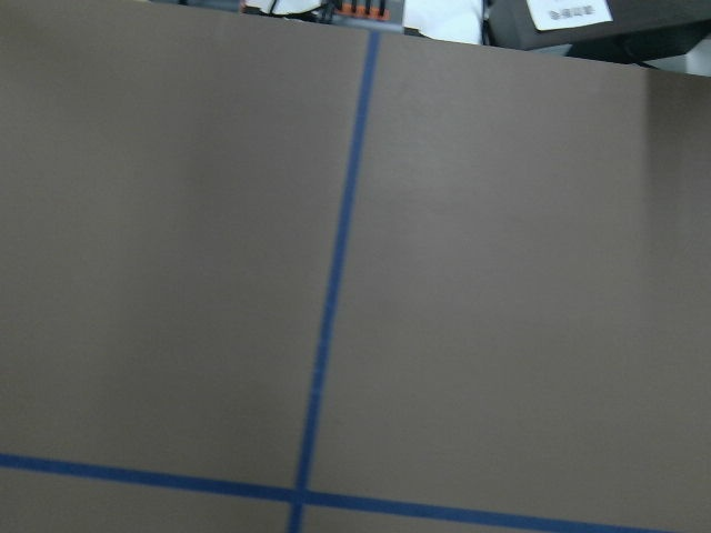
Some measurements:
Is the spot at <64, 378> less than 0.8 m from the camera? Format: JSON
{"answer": true}
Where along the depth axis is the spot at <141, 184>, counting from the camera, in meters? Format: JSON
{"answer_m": 0.429}
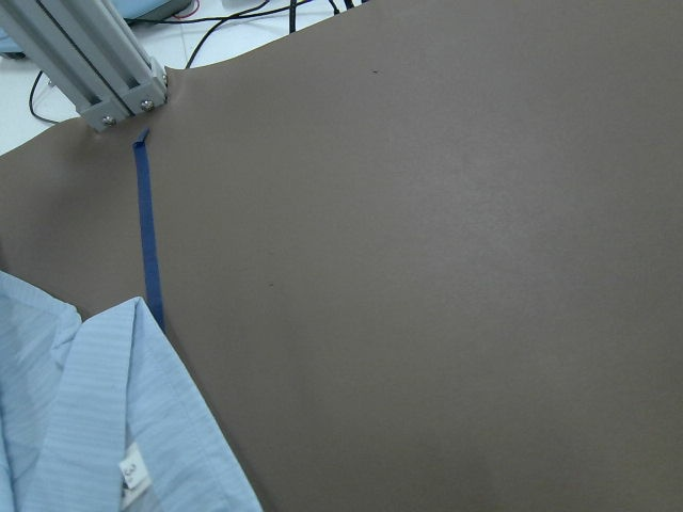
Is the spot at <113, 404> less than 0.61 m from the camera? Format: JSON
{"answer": true}
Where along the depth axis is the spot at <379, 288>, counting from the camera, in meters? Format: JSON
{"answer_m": 0.275}
